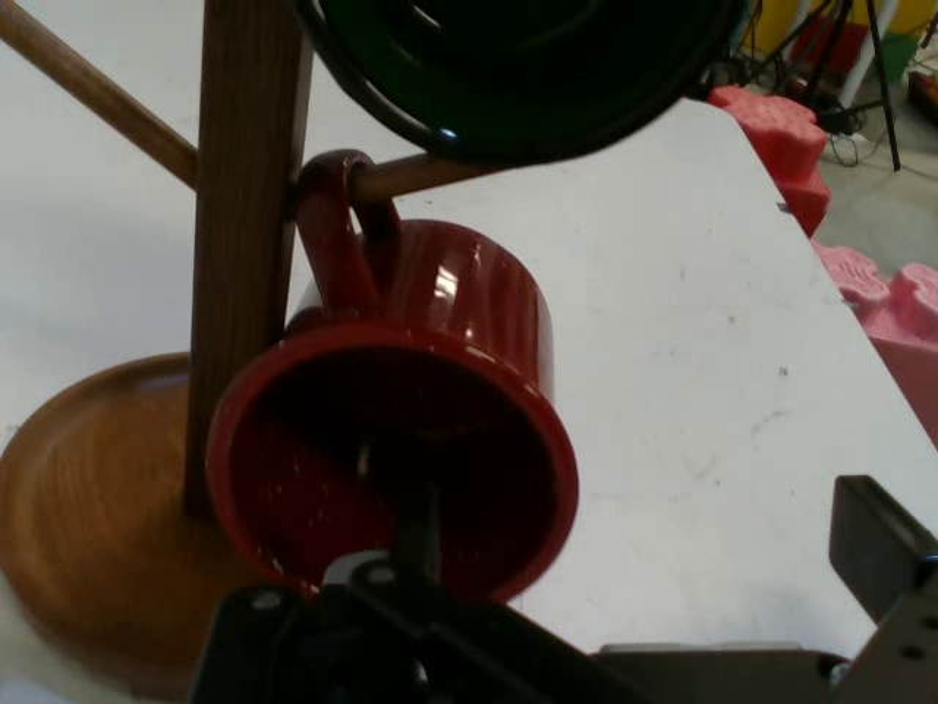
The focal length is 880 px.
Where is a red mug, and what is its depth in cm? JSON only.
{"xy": [415, 374], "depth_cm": 31.9}
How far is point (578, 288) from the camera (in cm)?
51.9
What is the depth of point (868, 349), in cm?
53.1
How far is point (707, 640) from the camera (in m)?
0.332
